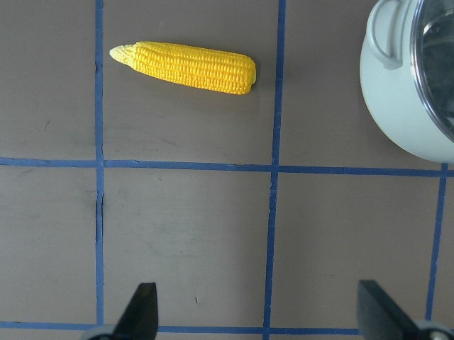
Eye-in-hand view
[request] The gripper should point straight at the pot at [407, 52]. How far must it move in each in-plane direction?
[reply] right: 6.4 inches; up: 6.2 inches
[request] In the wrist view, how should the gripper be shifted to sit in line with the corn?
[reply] left: 1.9 inches; up: 6.2 inches
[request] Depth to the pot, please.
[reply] 12.7 inches
